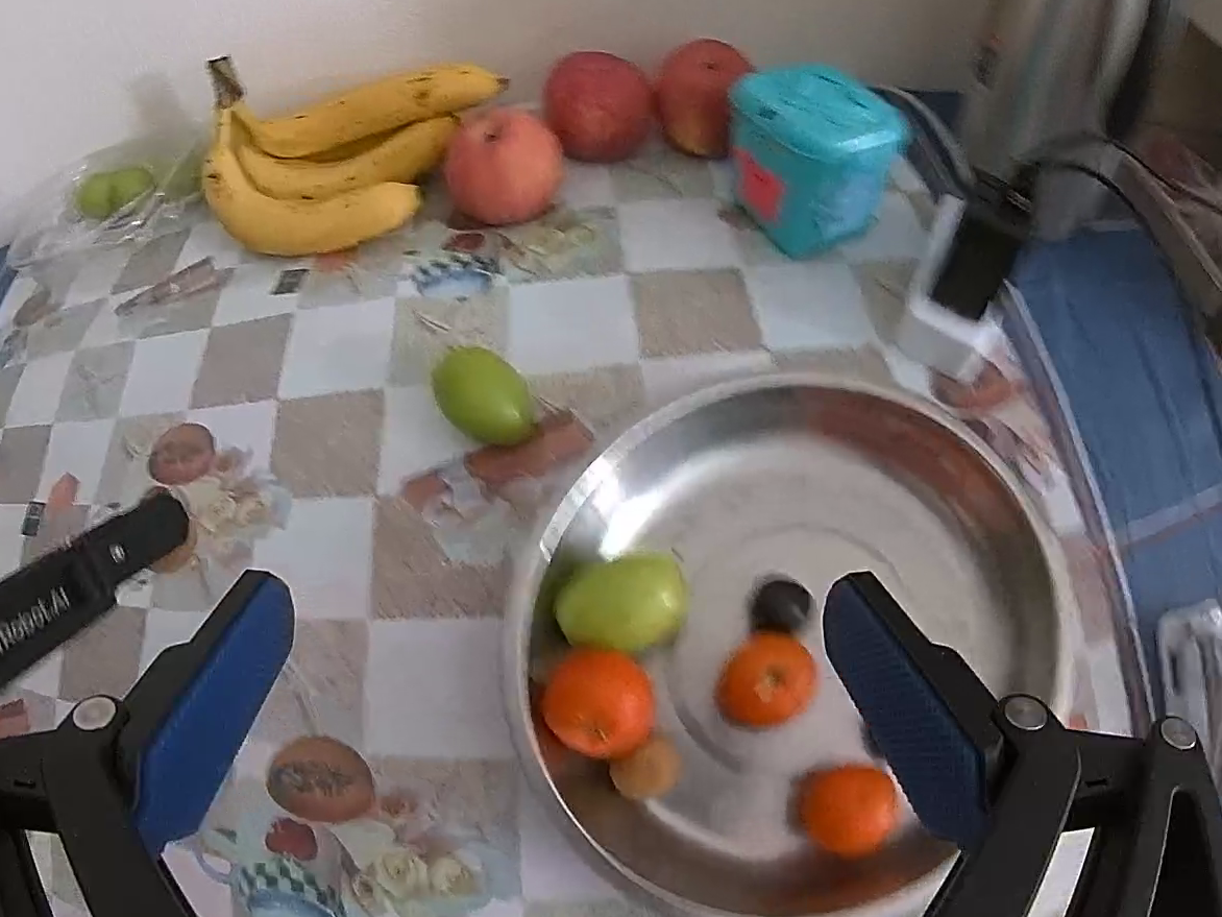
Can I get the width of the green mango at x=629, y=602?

51 mm

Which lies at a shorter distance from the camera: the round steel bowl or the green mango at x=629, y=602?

the green mango

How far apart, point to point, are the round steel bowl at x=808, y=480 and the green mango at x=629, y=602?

110 mm

